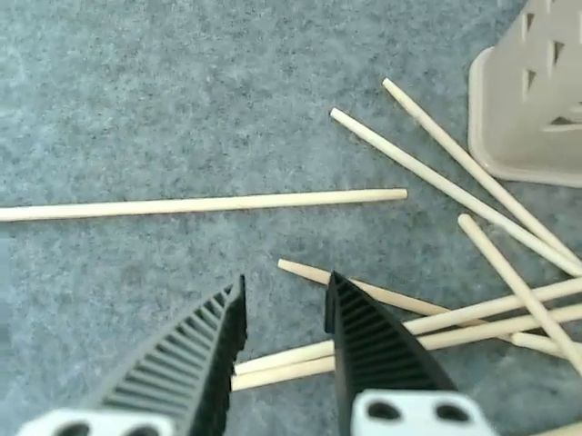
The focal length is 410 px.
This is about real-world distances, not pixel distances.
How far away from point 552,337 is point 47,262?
212 mm

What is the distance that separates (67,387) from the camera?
0.558 ft

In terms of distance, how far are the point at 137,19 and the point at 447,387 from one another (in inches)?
8.14

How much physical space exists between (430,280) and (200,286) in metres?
0.098

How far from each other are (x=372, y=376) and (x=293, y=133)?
0.125m

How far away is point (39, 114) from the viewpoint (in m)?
0.193

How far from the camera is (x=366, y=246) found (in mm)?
177

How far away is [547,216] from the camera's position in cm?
17.6

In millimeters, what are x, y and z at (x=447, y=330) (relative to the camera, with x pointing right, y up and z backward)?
(65, -45, -169)

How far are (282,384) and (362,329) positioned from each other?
0.081m

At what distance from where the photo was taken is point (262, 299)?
0.571 feet

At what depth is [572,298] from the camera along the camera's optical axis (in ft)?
0.559

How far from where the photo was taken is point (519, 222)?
0.176 m

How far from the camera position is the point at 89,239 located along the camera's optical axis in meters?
0.181

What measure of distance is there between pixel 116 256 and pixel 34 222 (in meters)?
0.041

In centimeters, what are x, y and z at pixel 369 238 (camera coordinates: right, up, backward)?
(3.5, -0.8, -17.7)

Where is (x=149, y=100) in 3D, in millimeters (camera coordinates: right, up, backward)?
(-65, 56, -193)

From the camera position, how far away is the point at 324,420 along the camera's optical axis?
166 mm
